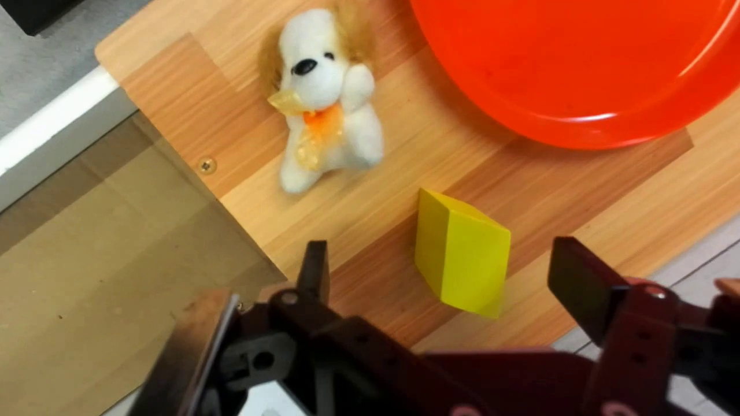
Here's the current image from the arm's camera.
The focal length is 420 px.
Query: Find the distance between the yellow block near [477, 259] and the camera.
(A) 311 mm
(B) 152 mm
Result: (B)
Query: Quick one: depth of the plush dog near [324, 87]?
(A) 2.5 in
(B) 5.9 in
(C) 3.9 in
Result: (B)
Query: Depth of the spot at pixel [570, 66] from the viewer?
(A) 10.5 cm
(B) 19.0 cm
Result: (B)
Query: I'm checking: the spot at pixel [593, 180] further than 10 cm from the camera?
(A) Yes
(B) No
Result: (A)
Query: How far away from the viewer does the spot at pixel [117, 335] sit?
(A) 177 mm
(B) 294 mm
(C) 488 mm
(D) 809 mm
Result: (B)
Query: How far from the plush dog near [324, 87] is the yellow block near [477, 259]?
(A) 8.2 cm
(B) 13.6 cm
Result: (A)
